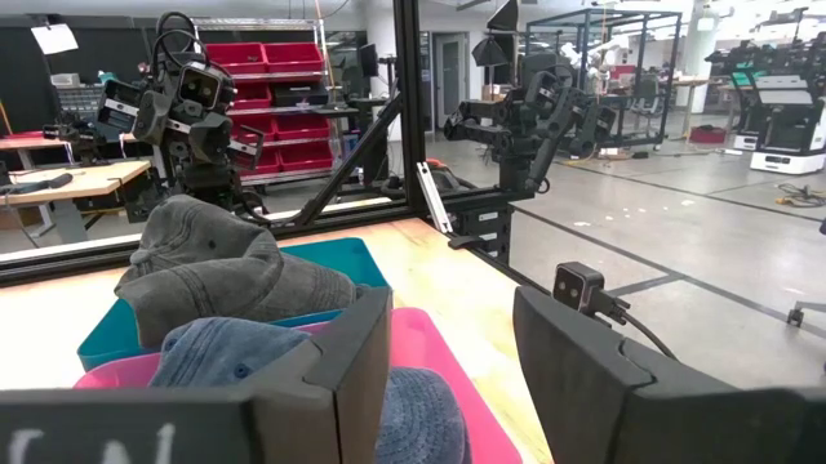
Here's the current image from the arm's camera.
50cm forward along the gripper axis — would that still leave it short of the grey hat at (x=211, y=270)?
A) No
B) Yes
A)
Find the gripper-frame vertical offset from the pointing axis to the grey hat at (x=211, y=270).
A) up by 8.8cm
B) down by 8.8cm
B)
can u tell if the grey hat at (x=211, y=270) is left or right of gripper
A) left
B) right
A)
